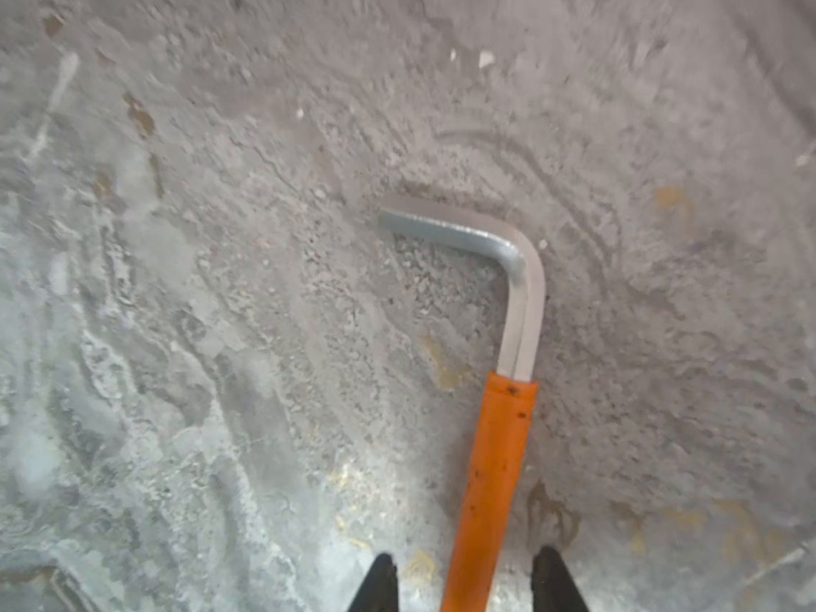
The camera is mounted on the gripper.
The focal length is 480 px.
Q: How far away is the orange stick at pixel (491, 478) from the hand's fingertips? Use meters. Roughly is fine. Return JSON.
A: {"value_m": 0.02}
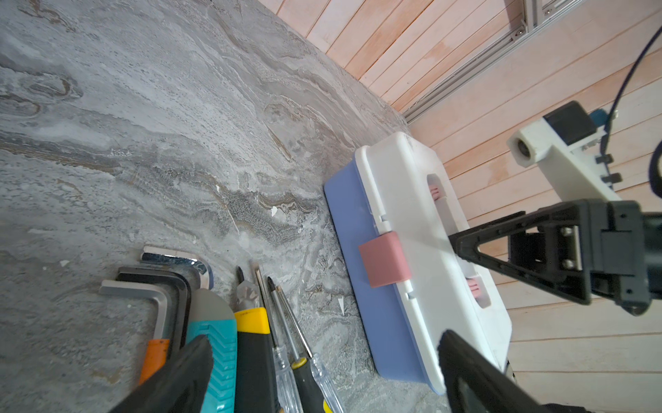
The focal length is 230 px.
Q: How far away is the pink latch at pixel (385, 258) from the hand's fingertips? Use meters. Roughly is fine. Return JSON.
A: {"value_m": 0.18}
